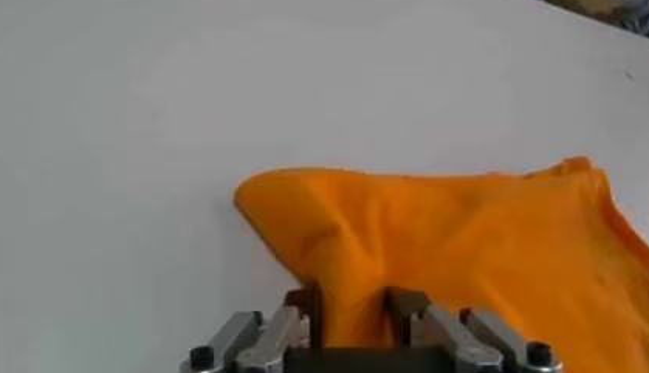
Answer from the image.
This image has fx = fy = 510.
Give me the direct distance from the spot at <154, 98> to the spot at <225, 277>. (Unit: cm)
about 10.7 centimetres
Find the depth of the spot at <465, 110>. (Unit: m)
about 0.384 metres
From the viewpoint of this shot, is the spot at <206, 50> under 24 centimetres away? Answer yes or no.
no
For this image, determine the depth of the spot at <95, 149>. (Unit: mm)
about 228 millimetres
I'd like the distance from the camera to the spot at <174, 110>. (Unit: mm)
about 262 millimetres
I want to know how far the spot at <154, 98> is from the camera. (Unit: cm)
about 26.2 centimetres
